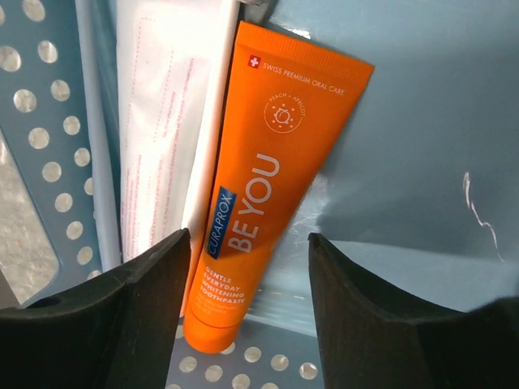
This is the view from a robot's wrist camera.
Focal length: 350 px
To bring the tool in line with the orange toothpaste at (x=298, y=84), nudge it right.
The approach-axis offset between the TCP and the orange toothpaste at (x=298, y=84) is 0.022 meters.
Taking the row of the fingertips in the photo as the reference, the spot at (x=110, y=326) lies below it.
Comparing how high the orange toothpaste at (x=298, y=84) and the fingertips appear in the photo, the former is higher.
